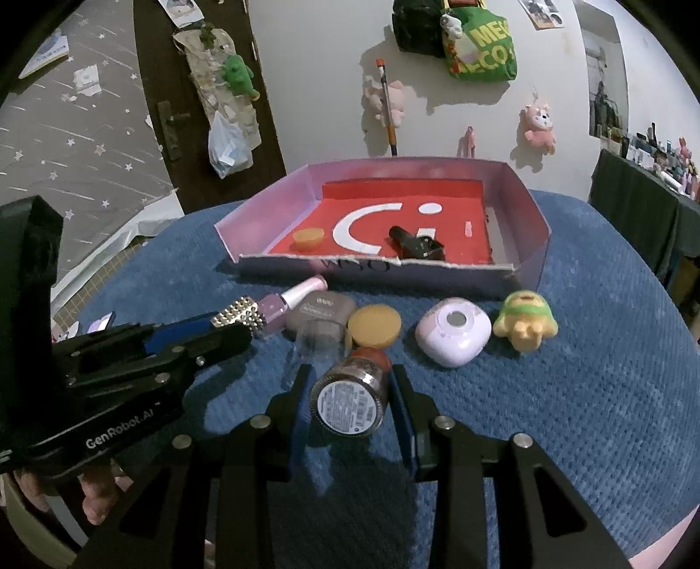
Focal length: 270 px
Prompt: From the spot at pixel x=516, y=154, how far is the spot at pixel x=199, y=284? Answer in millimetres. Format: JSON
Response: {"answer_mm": 1440}

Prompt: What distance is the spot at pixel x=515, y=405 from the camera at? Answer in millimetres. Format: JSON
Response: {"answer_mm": 137}

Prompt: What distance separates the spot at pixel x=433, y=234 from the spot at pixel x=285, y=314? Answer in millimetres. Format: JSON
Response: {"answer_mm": 191}

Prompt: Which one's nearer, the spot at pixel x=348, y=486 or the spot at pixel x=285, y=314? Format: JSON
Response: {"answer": "spot at pixel x=348, y=486"}

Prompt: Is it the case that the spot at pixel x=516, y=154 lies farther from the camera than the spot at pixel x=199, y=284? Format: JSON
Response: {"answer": true}

